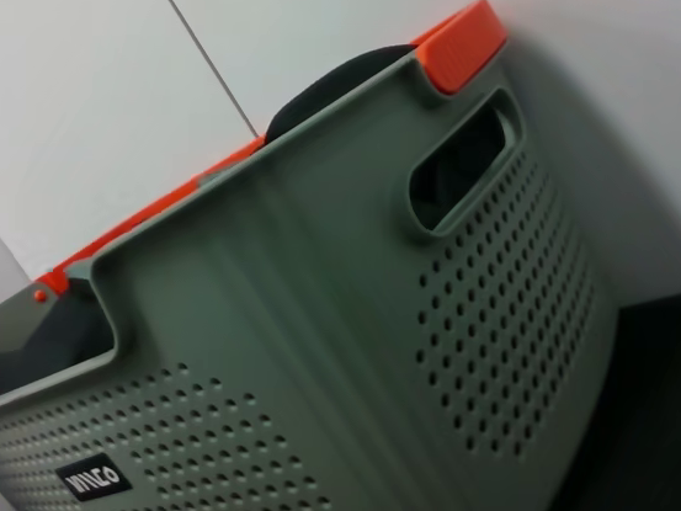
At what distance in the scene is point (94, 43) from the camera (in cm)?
60.1

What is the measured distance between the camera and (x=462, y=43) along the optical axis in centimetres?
31.4

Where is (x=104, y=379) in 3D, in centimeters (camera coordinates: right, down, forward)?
(-9.7, 5.1, 30.6)

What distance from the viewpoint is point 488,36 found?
337 millimetres

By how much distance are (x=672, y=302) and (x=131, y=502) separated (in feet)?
1.000

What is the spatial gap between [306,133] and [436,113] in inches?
2.90

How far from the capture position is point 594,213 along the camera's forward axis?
43.4cm

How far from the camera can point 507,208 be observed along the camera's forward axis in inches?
13.22

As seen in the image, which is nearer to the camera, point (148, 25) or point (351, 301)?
point (351, 301)

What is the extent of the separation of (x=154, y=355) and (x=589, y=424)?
20.5 cm

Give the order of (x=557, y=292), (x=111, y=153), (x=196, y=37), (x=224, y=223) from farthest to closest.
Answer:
1. (x=111, y=153)
2. (x=196, y=37)
3. (x=557, y=292)
4. (x=224, y=223)

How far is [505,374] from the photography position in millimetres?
309

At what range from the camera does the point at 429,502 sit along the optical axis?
276mm

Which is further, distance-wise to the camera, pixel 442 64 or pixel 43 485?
pixel 43 485

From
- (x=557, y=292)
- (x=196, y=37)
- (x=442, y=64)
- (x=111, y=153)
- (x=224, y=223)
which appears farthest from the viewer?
(x=111, y=153)

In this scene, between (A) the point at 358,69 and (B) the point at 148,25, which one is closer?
(A) the point at 358,69

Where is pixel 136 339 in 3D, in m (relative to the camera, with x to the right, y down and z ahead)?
(-0.077, 0.032, 0.282)

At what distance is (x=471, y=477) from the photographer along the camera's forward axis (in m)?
0.285

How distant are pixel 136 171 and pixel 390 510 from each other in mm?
455

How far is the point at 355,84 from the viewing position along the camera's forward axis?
13.01 inches

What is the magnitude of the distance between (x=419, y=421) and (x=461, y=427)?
2.2 centimetres

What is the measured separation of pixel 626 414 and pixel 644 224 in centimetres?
11.9

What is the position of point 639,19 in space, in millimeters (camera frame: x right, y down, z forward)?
(148, -117, 374)
